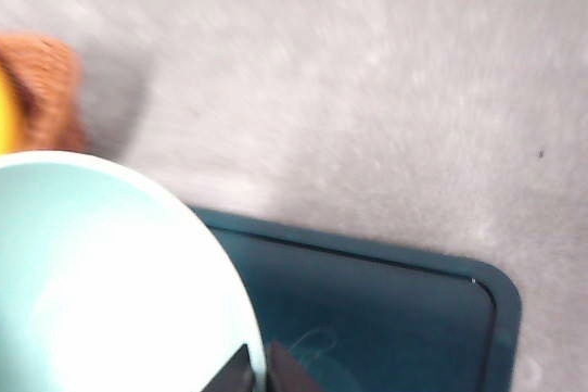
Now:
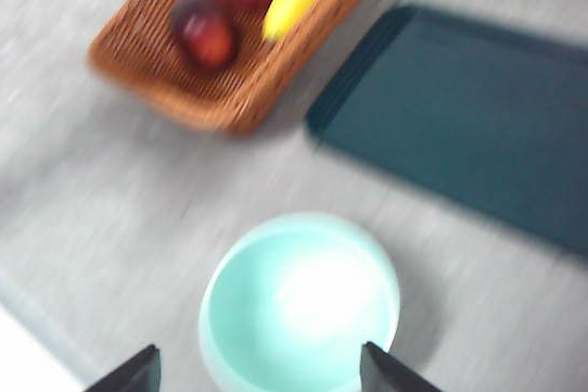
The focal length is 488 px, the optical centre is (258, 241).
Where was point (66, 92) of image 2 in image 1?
out of view
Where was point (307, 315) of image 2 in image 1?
out of view
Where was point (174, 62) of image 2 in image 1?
out of view
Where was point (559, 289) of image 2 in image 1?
out of view
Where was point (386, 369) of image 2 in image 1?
on the gripper
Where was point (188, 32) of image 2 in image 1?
out of view
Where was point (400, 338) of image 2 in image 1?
out of view
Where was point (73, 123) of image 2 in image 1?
out of view
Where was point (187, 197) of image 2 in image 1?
out of view
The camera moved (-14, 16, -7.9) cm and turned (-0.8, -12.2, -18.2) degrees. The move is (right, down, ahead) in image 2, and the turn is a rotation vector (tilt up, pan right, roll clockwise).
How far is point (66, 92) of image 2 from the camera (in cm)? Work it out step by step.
Same point in image 1: out of view, so can't triangulate
Depth by eye ≈ 53.2 cm
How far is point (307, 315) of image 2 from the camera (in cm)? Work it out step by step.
Same point in image 1: out of view, so can't triangulate
Depth by eye ≈ 34.5 cm
